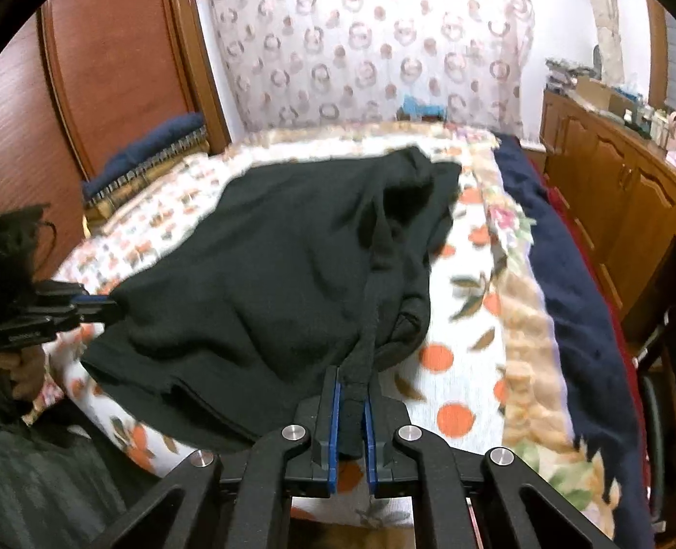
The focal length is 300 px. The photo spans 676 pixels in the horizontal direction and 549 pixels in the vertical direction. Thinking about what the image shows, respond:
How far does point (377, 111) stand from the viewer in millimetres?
1980

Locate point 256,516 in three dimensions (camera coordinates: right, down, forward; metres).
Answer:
(-0.017, 0.048, 0.045)

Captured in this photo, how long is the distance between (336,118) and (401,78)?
578 mm

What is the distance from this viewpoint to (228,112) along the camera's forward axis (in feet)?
7.214

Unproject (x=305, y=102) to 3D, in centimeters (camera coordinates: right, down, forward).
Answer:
(-25.7, -132.5, 203.8)

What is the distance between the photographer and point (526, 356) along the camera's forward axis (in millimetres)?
388

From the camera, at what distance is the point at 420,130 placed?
125.4cm

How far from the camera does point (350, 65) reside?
177.6 centimetres

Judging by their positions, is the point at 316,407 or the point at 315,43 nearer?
the point at 316,407

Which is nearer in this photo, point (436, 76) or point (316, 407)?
point (316, 407)

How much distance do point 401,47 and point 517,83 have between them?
32.41 inches

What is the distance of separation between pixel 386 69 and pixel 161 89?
4.748 ft

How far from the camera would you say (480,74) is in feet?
5.039

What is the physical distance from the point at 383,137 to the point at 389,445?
1313 mm

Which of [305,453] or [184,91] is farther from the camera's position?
[184,91]

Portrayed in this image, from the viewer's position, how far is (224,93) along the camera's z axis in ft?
6.817

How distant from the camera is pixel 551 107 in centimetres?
140.5
